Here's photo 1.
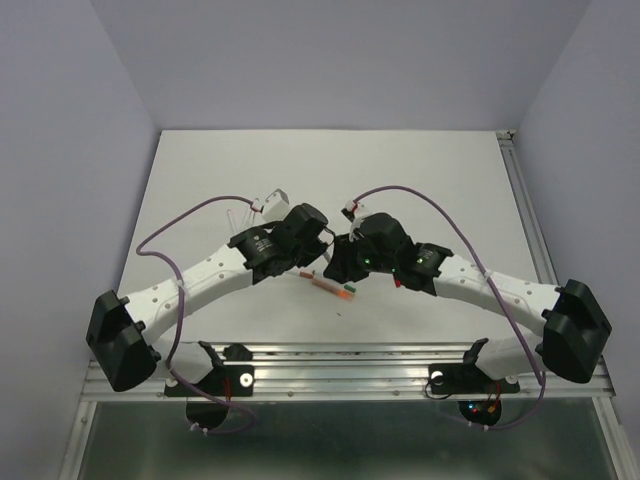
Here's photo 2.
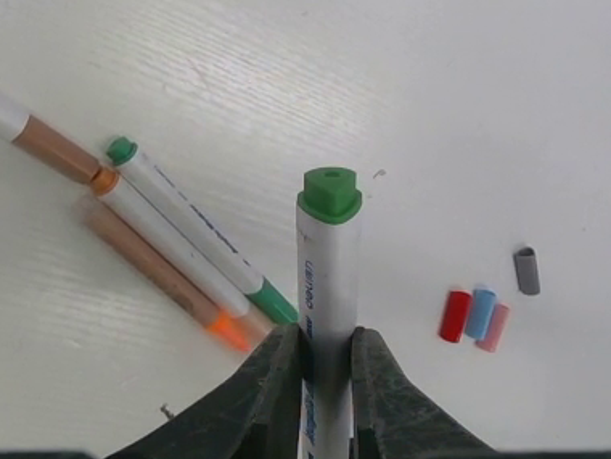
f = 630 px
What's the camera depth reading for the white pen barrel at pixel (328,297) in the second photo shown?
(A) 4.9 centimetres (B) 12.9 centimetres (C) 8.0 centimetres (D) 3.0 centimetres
B
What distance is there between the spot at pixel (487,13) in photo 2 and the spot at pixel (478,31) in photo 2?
1.1 centimetres
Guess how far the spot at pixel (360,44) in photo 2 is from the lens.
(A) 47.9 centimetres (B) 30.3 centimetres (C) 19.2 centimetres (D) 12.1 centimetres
B
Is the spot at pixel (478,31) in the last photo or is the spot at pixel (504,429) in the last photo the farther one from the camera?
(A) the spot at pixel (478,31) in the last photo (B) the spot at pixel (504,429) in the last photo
B
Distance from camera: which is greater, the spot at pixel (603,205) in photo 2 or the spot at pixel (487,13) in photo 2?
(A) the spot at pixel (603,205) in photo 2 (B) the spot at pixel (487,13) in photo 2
A
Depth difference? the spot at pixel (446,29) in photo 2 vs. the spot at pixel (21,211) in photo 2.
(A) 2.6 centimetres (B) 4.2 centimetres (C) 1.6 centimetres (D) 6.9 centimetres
D
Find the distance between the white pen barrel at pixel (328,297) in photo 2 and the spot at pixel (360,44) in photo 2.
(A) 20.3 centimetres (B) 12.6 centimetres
A
